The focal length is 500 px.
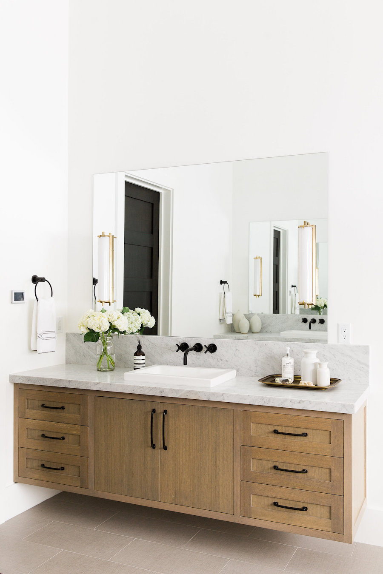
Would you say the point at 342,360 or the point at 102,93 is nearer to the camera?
the point at 342,360

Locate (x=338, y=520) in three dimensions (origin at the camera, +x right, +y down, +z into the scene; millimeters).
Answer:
(627, 998, 2145)

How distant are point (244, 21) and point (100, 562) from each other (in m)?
3.00

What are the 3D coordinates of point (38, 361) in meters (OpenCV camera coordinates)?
(-0.96, 0.47, 3.16)

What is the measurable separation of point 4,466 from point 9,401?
0.36 meters

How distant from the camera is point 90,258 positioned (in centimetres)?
335

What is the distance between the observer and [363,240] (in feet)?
8.63

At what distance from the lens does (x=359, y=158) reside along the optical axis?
264cm

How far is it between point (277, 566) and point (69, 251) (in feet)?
7.41

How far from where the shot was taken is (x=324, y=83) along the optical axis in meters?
2.72

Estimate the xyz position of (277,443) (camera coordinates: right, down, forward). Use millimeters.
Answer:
(392, 713, 2281)

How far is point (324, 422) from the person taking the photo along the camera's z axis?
2.19 m

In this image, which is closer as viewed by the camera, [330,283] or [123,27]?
[330,283]

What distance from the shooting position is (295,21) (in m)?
2.78

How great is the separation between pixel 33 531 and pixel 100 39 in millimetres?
3029

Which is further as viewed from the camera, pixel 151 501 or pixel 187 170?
pixel 187 170

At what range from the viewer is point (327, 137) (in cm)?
271

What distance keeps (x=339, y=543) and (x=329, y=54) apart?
2.59 m

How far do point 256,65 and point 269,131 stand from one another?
0.39 m

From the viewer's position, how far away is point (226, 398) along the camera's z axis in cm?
236

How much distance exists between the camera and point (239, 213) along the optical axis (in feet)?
9.57
